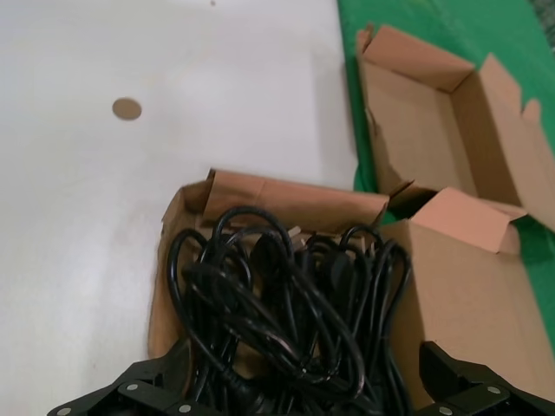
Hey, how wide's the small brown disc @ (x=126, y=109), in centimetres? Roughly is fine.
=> 3
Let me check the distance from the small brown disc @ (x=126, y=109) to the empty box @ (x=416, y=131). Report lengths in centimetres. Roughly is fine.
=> 37
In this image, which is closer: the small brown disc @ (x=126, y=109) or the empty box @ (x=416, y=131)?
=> small brown disc
